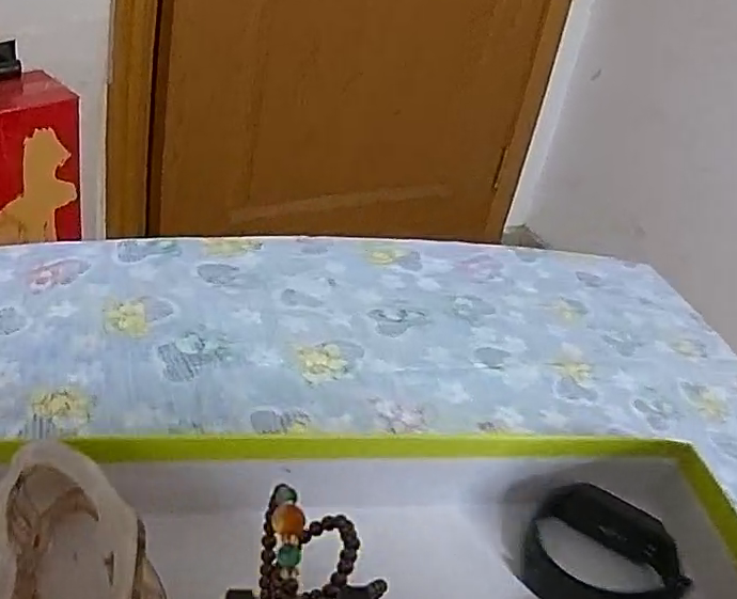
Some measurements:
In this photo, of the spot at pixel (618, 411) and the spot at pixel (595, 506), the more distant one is the spot at pixel (618, 411).
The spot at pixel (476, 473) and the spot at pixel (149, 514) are 11.7 cm apart.
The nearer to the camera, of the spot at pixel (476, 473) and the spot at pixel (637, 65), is the spot at pixel (476, 473).
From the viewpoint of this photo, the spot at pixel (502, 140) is 136.7 cm away.
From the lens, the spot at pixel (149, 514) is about 19.7 cm away.
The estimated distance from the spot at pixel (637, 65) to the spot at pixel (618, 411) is 117.0 cm.
